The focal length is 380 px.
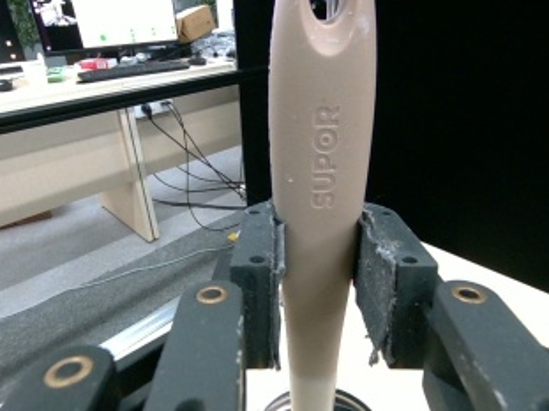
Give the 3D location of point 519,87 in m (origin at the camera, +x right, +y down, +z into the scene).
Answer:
(0.465, -0.224, 0.707)

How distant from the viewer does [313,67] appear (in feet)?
0.27

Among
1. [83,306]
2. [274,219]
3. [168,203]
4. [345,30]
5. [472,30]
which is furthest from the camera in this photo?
[168,203]

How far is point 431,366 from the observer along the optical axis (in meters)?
0.07

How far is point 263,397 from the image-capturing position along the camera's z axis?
41.0 cm

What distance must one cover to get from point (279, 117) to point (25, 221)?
7.545 ft

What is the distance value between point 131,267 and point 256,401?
138.4cm

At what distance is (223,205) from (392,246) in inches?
80.64

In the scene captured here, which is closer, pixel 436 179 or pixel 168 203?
pixel 436 179

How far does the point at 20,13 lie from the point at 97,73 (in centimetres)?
34.9

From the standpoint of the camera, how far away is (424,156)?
877 mm

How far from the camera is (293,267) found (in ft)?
0.35

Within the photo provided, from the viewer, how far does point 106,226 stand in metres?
1.95

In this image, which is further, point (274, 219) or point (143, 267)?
point (143, 267)

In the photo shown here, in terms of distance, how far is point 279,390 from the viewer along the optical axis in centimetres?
41.7

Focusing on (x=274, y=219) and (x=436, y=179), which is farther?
(x=436, y=179)

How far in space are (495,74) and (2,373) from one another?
1.57 meters

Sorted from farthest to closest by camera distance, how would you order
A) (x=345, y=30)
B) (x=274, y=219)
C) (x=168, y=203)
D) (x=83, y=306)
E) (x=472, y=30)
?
(x=168, y=203) → (x=83, y=306) → (x=472, y=30) → (x=274, y=219) → (x=345, y=30)

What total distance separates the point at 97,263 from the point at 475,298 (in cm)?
181.8

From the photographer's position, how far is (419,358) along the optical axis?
0.266 ft

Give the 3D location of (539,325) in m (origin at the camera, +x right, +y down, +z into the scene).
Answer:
(0.351, 0.159, 0.493)

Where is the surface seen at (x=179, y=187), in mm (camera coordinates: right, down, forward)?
(-560, -104, 2280)

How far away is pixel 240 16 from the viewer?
1.26 meters
